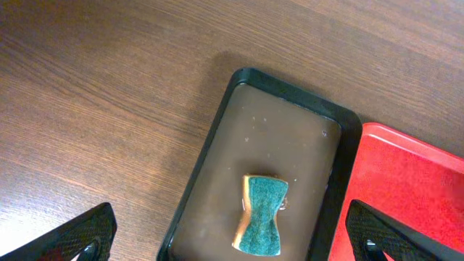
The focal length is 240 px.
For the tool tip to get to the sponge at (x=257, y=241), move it 29mm right, 167mm down and 120mm forward.
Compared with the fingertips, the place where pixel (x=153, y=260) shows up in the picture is lower.
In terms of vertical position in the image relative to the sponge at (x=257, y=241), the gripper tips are further up.
